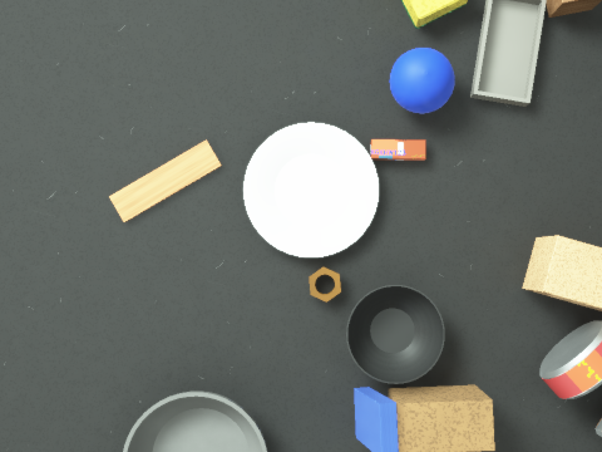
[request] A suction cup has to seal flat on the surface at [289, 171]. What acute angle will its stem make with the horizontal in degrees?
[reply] 89
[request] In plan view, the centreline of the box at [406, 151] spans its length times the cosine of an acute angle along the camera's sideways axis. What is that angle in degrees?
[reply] 1
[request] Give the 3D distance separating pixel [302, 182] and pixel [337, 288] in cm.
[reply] 11.8
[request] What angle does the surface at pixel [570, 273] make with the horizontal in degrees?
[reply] 0
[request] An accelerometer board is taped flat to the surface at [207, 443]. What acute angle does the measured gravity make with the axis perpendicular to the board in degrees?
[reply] 0
